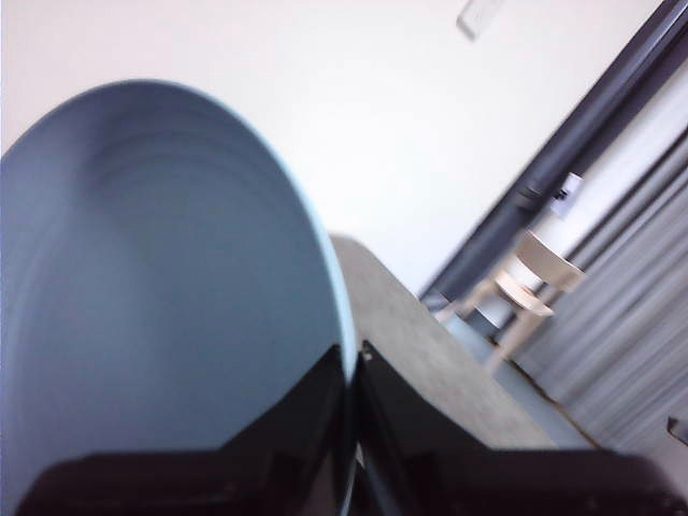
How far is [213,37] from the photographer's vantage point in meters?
0.587

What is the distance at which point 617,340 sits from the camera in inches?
118.07

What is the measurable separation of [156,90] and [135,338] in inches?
3.61

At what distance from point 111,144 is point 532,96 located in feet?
3.907

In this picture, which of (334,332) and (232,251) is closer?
(334,332)

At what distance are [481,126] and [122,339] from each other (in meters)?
1.084

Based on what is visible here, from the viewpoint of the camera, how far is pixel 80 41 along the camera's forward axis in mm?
496

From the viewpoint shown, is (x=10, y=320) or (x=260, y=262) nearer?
(x=260, y=262)

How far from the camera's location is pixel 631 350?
2.971m

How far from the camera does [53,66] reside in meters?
0.495

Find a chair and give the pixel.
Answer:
(516, 289)

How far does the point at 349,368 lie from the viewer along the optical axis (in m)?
0.116

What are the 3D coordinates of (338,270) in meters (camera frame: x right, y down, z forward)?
(-0.004, 0.003, 0.134)

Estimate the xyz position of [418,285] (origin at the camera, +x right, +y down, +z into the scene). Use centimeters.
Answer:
(20.9, 8.4, 153.0)

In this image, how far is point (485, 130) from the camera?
116.6cm

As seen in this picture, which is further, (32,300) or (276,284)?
(32,300)

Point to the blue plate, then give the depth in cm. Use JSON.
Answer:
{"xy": [162, 281], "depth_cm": 18.6}

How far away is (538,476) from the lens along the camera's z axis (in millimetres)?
54

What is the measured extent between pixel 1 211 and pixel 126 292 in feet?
0.190
